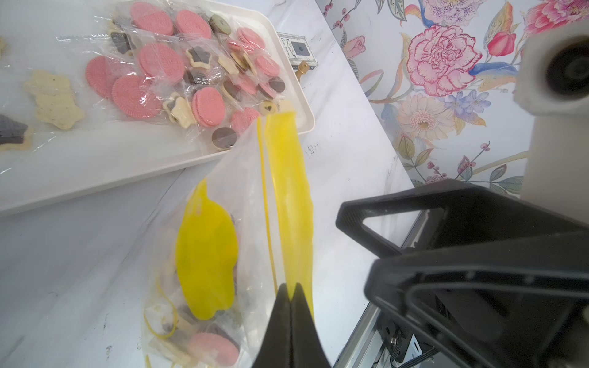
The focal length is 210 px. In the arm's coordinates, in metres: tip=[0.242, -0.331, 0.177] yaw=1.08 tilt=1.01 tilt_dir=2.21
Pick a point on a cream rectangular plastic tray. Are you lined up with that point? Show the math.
Cream rectangular plastic tray: at (96, 152)
Where the gripper would land if lowered straight down: (206, 284)
Gap right in the picture ≈ -0.120 m
Gap up in the picture ≈ 0.109 m
Picture right, in the arm's axes = (cos(yaw), sin(yaw)) = (cos(1.08), sin(1.08)) = (0.471, 0.882)
Picture up, in the arm's axes = (-sin(yaw), cos(yaw)) = (-0.882, 0.471)
Move = gap right × picture right + gap up × picture up = -0.120 × (0.471, 0.882) + 0.109 × (-0.882, 0.471) = (-0.153, -0.055) m
New position = tip + move = (0.242, -0.331) + (-0.153, -0.055) = (0.089, -0.386) m
Distance to move = √((-0.153)² + (-0.055)²) = 0.163 m
Lined up (within 0.02 m)? 0.163 ≥ 0.02, so no
